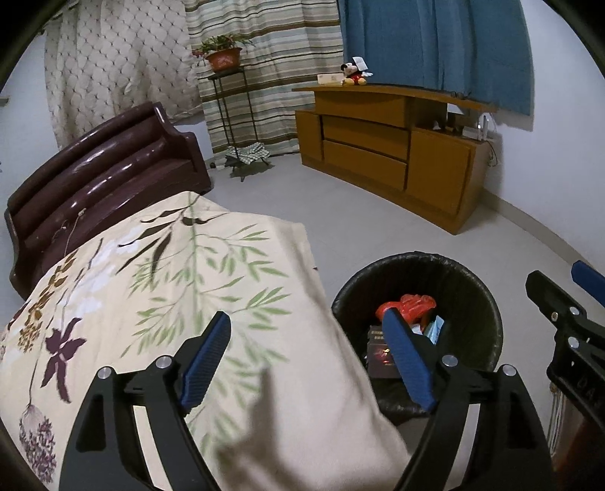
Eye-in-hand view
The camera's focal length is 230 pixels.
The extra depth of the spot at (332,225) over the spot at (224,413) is 112.8 cm.
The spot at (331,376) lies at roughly 13.3 cm from the camera.
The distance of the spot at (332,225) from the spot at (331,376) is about 114.4 cm.
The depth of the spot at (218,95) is 158.0 cm.
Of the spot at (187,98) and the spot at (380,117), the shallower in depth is the spot at (380,117).
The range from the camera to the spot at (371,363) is 31.3 cm.
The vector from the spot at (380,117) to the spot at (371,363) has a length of 114.9 cm.
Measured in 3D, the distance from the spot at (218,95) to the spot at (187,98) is 42.5 cm.
